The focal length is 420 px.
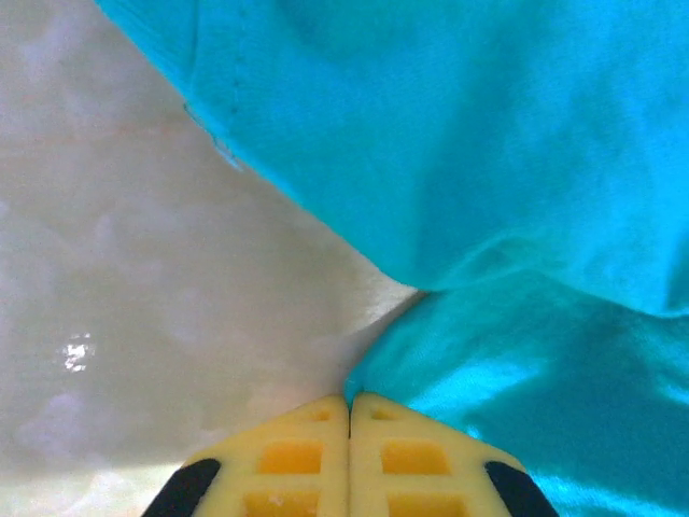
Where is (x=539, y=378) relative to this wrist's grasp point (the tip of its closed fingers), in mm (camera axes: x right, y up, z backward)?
(43, 2, 0)

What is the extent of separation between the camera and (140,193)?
0.070m

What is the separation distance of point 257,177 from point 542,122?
50mm

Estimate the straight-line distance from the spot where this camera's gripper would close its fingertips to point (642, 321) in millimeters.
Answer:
69

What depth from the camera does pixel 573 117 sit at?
0.244 ft

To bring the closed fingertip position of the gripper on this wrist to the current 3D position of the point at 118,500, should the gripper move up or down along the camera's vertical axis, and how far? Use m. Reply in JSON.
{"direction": "down", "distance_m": 0.021}

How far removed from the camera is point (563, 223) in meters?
0.077

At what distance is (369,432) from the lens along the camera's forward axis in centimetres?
7.2

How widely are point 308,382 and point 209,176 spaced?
4.7 cm

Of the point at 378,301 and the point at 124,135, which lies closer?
the point at 124,135

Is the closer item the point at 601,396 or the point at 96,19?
the point at 96,19

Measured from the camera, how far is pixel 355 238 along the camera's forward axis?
74 mm

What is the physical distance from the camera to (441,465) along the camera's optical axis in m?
0.067

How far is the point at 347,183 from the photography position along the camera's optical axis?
0.070m

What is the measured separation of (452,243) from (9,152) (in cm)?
7.2

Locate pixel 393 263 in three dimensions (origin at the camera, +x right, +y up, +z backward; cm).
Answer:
(0.9, -0.1, -7.7)

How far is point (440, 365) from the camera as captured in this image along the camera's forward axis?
89mm

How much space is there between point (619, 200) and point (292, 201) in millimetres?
62

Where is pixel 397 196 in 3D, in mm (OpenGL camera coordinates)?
(9, 11, -73)

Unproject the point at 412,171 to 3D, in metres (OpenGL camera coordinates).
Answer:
(0.012, 0.015, -0.072)

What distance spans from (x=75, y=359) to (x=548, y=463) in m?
0.102

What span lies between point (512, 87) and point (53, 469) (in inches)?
4.36

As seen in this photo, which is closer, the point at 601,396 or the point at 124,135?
the point at 124,135

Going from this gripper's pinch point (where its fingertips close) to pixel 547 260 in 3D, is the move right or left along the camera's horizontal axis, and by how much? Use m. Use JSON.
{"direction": "right", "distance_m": 0.038}

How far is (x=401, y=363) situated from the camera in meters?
0.087
